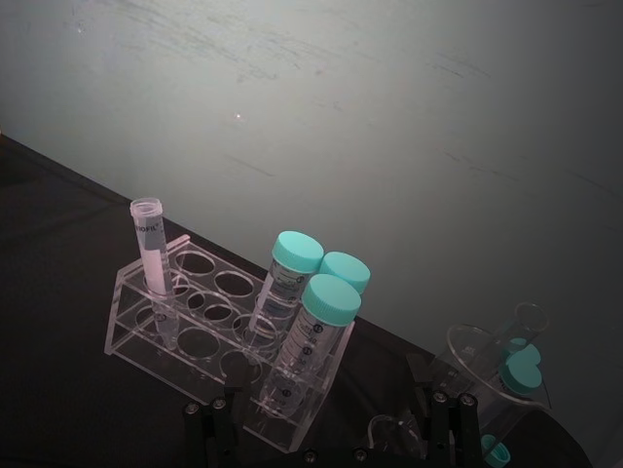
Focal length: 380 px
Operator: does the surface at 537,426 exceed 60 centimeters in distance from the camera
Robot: no
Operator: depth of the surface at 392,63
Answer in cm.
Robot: 65.7
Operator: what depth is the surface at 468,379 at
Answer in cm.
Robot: 24.7
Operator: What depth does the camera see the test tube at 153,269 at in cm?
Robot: 25.0
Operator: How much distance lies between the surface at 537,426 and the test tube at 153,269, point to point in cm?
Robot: 40.5
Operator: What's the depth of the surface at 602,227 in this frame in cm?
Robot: 64.8
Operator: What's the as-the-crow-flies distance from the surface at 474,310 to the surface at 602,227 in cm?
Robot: 26.5
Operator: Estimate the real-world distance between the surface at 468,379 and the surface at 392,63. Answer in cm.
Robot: 56.6
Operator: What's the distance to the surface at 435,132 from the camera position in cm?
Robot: 67.5
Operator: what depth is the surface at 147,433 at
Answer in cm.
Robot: 24.9
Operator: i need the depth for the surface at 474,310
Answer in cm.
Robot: 77.1
